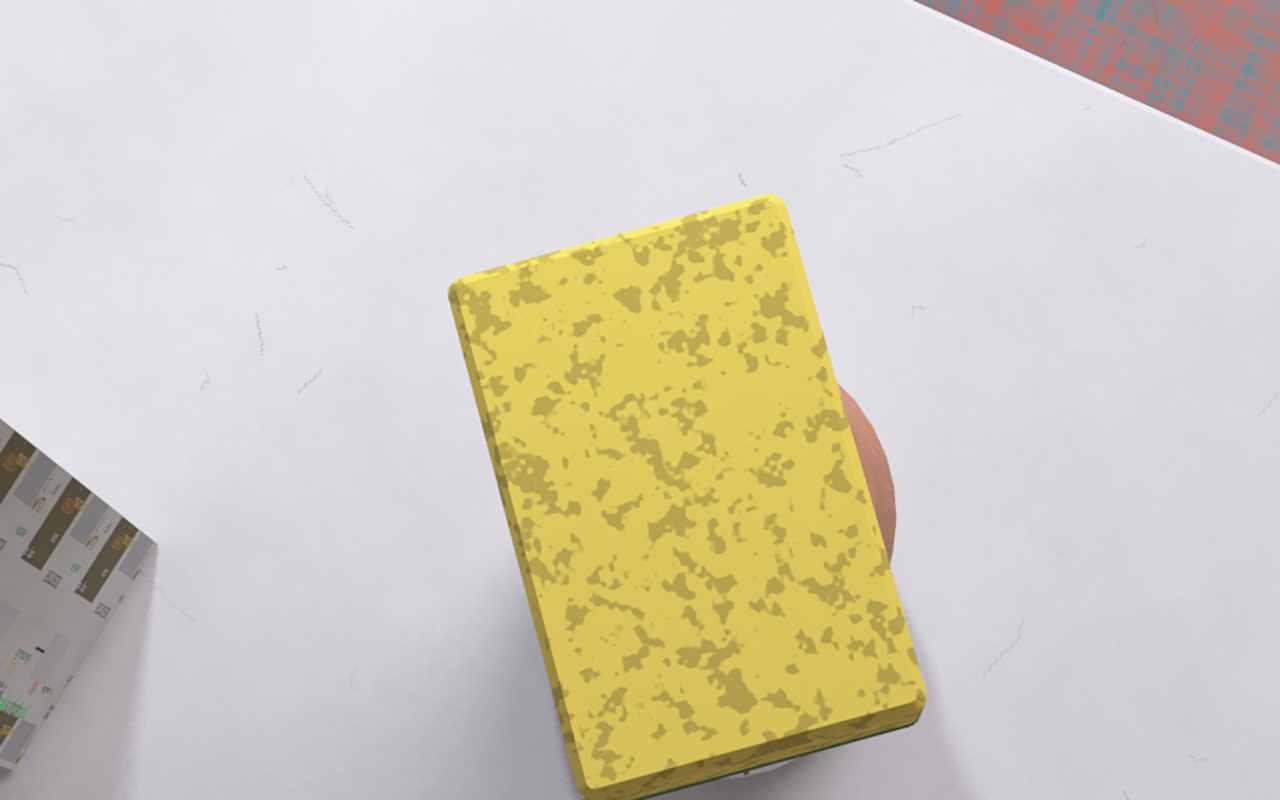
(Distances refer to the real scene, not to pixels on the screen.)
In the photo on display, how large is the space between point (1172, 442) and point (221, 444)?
0.236 m

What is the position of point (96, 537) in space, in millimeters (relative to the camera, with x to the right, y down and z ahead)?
(-126, 32, 729)

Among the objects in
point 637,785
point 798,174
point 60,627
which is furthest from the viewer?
point 798,174

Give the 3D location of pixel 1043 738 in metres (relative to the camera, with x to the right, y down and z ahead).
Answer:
(0.098, 0.082, 0.763)

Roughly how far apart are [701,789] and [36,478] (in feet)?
0.623

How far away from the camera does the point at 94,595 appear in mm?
754

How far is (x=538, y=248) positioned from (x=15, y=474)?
183 millimetres

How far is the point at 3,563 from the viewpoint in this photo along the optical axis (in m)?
0.676

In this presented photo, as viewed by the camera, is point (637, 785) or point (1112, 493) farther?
point (1112, 493)

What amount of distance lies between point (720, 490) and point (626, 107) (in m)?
0.219

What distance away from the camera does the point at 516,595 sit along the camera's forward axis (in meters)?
0.776

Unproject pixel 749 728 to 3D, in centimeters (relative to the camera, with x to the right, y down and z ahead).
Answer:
(2.1, 6.2, 59.2)

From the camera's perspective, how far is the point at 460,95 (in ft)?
2.632

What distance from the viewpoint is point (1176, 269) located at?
30.89 inches

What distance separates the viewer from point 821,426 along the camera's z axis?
60.3 cm

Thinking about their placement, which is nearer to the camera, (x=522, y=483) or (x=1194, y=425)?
(x=522, y=483)

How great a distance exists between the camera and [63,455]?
0.788 metres

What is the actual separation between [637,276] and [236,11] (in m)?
0.236

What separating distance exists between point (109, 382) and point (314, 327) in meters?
0.053

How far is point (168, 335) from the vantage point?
31.22 inches

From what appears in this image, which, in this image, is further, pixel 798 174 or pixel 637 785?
pixel 798 174

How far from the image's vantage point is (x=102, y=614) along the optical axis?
76.9cm

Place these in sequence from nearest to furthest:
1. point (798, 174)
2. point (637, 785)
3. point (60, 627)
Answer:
point (637, 785)
point (60, 627)
point (798, 174)
